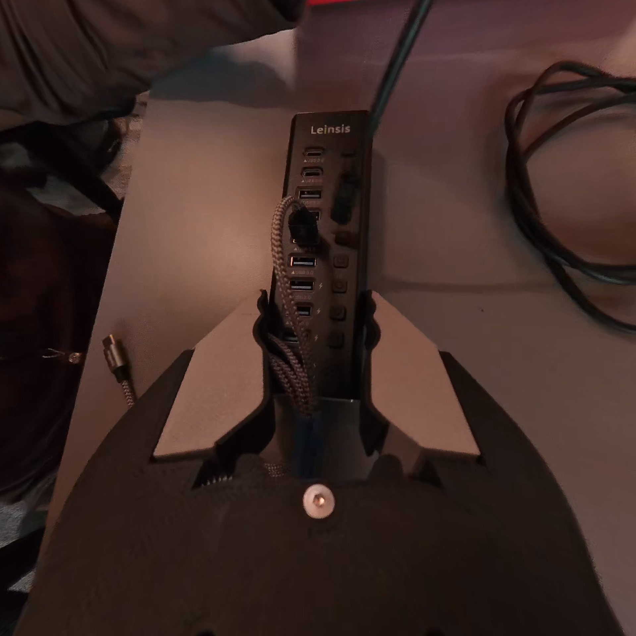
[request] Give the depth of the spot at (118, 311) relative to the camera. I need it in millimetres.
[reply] 173
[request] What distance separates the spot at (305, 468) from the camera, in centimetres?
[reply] 12.5
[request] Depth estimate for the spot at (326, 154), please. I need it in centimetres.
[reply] 15.0
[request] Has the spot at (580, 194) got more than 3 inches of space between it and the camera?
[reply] Yes
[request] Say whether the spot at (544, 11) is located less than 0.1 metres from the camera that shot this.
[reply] No
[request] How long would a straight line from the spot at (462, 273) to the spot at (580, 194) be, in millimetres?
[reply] 86
